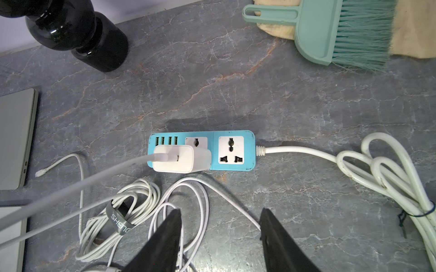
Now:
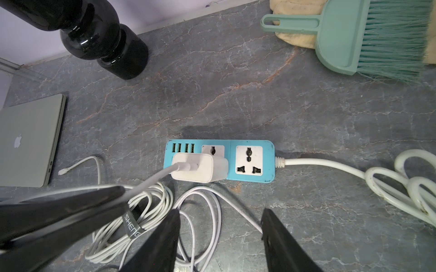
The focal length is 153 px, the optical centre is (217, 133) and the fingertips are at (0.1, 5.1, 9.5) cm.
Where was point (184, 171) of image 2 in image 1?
[163, 161]
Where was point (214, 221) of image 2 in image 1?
[202, 210]
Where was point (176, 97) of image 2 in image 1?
[160, 90]
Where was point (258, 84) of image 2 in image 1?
[241, 75]
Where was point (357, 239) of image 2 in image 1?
[331, 216]
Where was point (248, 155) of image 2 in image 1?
[230, 145]
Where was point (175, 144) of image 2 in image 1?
[159, 138]
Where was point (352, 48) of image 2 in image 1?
[328, 39]
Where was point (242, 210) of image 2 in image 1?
[229, 197]
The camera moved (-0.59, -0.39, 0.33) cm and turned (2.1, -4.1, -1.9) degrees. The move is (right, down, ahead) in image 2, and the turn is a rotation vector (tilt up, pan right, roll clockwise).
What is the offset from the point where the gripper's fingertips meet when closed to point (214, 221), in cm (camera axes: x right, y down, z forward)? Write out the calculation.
Match in image 1: (202, 210)
Lens distortion: small
Without the rotation = (202, 210) rotated by (-2.1, 4.1, 1.9) degrees = (210, 216)
Shift in y = 216 − 221 = -5 px, too small to triangulate
Depth by eye ≈ 21.1 cm
Right of the camera ≈ -0.5 cm
Down from the camera ≈ 11.3 cm
From the fingertips = (right, down, depth) − fingertips = (-0.5, 11.3, 21.1) − (0.1, 5.1, 9.5) = (-0.6, 6.2, 11.6) cm
Between the fingers? no
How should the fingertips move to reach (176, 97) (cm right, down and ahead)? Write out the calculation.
Match in image 1: (160, 90)
Lens distortion: small
Without the rotation = (160, 90) rotated by (-2.1, 4.1, 1.9) degrees = (174, 95)
Shift in x = 174 − 176 = -2 px, too small to triangulate
Depth by eye ≈ 28.5 cm
Right of the camera ≈ -7.7 cm
Down from the camera ≈ -6.2 cm
From the fingertips = (right, down, depth) − fingertips = (-7.7, -6.2, 28.5) − (0.1, 5.1, 9.5) = (-7.8, -11.3, 19.0) cm
Between the fingers? no
